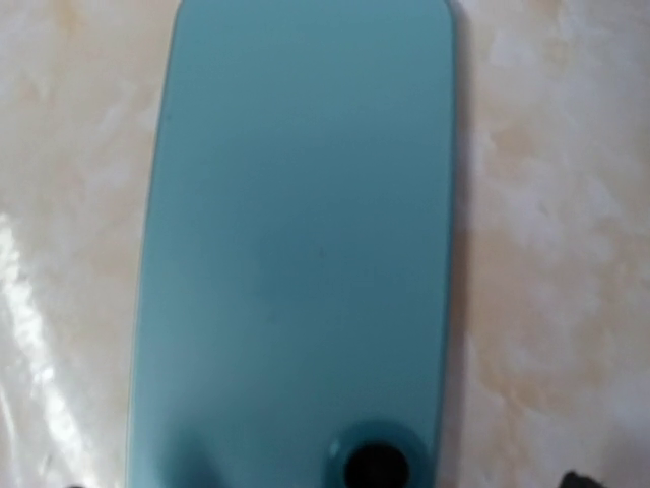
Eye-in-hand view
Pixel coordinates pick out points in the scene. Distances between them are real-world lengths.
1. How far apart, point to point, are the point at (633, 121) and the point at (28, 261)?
about 162 millimeters
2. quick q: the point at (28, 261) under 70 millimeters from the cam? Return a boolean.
false
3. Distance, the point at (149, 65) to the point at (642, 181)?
about 131 millimeters
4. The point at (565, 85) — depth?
about 122 millimeters
